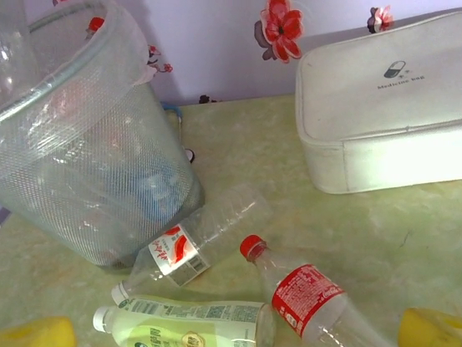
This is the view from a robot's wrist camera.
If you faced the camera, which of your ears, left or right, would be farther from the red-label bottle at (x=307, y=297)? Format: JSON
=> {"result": "right"}
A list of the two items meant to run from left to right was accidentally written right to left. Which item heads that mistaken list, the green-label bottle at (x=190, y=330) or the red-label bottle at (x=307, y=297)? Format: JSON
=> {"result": "the red-label bottle"}
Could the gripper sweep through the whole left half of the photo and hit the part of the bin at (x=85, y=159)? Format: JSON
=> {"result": "yes"}
